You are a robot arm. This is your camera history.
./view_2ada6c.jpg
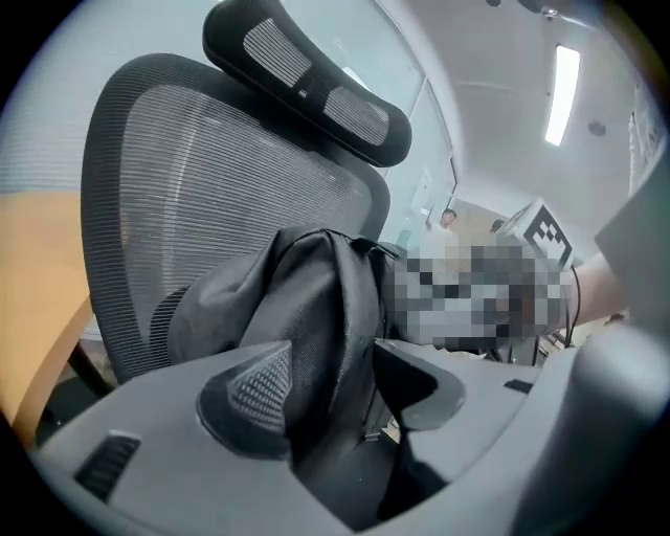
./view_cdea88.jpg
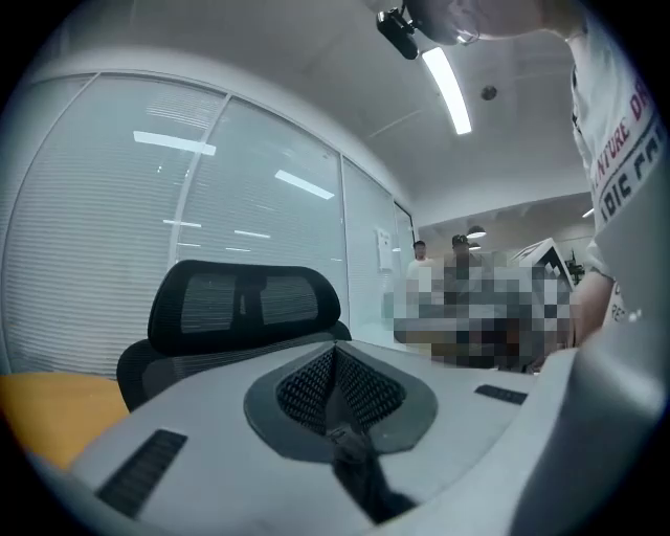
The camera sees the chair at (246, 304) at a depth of 280 mm.
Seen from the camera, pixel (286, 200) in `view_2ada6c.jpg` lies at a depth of 232 mm.
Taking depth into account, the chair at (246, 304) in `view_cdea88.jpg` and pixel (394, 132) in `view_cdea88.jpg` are 2609 mm apart.
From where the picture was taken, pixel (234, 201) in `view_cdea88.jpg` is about 686 mm away.
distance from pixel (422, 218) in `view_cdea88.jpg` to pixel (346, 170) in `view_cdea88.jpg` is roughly 2020 mm
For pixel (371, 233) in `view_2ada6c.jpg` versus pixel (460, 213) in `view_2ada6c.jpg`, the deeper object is pixel (460, 213) in `view_2ada6c.jpg`.
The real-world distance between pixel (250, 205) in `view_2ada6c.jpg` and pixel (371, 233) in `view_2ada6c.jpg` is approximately 266 mm.
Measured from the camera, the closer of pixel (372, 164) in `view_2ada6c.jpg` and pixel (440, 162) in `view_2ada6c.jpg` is pixel (372, 164) in `view_2ada6c.jpg`.
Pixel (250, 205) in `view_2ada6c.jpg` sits 203 mm from the camera.
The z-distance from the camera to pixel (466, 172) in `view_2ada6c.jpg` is 2080 mm.
